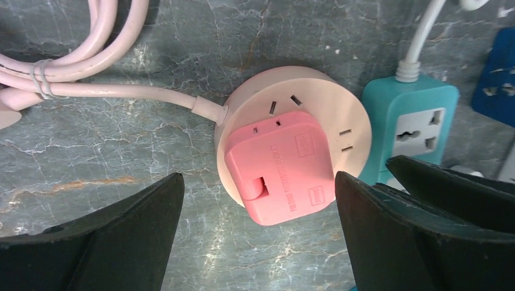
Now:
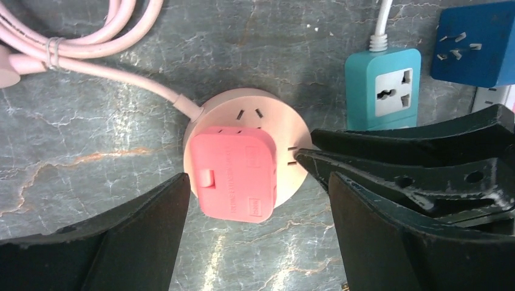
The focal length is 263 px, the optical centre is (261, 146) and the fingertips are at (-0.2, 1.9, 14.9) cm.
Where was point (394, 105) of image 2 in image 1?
[415, 148]
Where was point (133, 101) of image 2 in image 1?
[116, 129]
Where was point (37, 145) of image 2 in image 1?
[11, 173]
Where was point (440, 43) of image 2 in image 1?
[489, 74]
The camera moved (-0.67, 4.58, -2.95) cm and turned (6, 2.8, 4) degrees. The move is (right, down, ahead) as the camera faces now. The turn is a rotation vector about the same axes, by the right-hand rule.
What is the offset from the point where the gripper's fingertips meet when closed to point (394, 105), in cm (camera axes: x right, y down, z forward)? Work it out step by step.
In image 1: (415, 148)
Lens distortion: small
Corrected for the turn = (415, 148) rotated by (-6, -2.8, -4) degrees = (400, 165)
Disparity in y = 165 - 105 = 60 px
Pixels from centre = 165 - 146 = 19 px
Depth = (focal length · move down - pixels from centre · move ahead) / disparity = (263 · 4.58 - 19 · (-2.95)) / 60 = (1204.54 - (-56.05)) / 60 = 1260.59 / 60 = 21.0 cm
Right of the camera = (x - centre x) · depth / focal length = (394 - 261) · 21.0 / 263 = 10.6 cm
Down from the camera = (y - centre y) · depth / focal length = (105 - 146) · 21.0 / 263 = -3.3 cm
From the fingertips = (right, down, depth) - fingertips = (10.6, -3.3, 21.0) - (-0.2, 1.9, 14.9) = (10.8, -5.2, 6.1) cm
Between the fingers? no
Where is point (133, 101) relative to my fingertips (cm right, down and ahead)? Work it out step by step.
In image 1: (116, 129)
Lens distortion: small
Corrected for the turn = (116, 129) rotated by (-6, -2.8, -4) degrees = (99, 167)
Disparity in y = 167 - 101 = 66 px
Pixels from centre = 167 - 146 = 21 px
Depth = (focal length · move down - pixels from centre · move ahead) / disparity = (263 · 4.58 - 21 · (-2.95)) / 66 = (1204.54 - (-61.95)) / 66 = 1266.49 / 66 = 19.2 cm
Right of the camera = (x - centre x) · depth / focal length = (133 - 261) · 19.2 / 263 = -9.3 cm
Down from the camera = (y - centre y) · depth / focal length = (101 - 146) · 19.2 / 263 = -3.3 cm
From the fingertips = (right, down, depth) - fingertips = (-9.3, -3.3, 19.2) - (-0.2, 1.9, 14.9) = (-9.1, -5.2, 4.3) cm
Between the fingers? no
